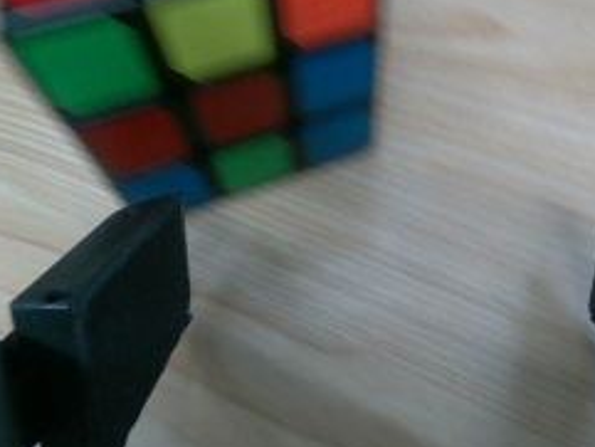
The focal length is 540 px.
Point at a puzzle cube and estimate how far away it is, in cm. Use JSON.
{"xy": [191, 13], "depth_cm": 7.5}
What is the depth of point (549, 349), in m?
0.103
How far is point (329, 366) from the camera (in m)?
0.102
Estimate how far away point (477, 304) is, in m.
0.107
